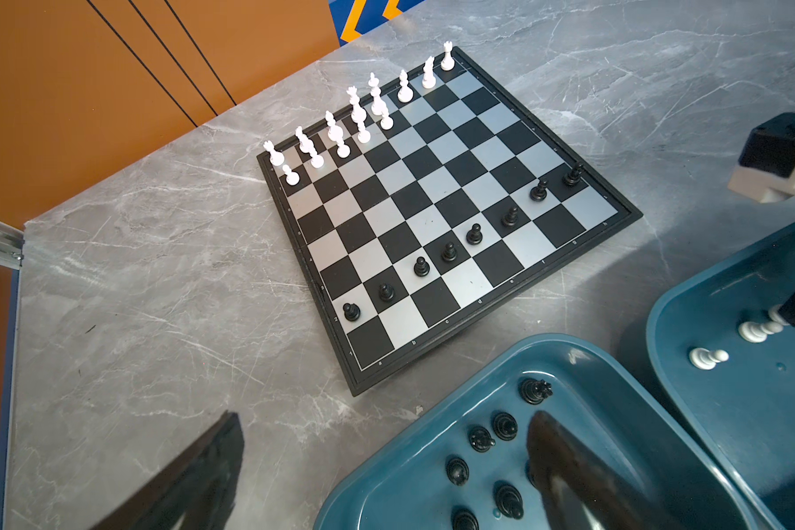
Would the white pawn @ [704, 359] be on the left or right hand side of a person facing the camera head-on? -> Left.
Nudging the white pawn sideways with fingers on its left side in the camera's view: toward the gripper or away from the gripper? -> Away from the gripper.
